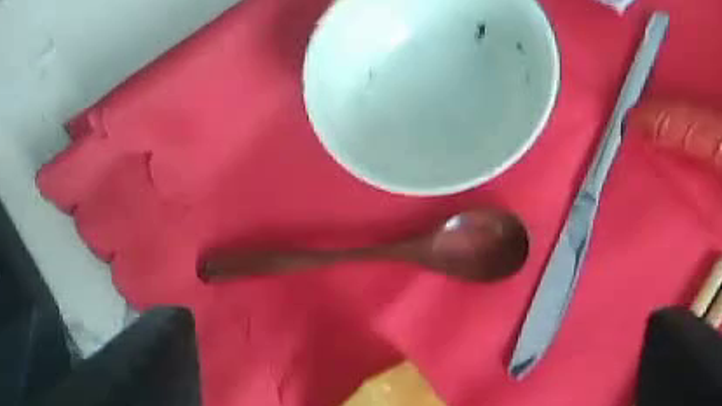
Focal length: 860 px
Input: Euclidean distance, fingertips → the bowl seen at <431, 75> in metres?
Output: 0.365m.
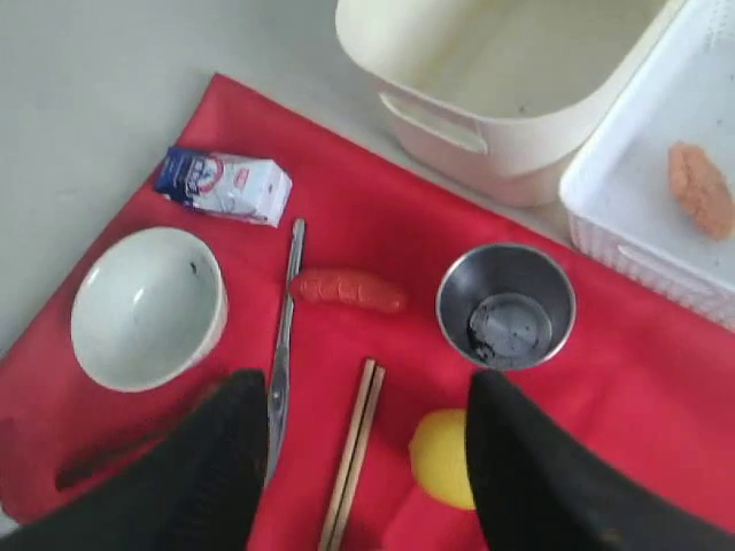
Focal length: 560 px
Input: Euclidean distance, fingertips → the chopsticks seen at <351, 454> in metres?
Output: 0.299m.
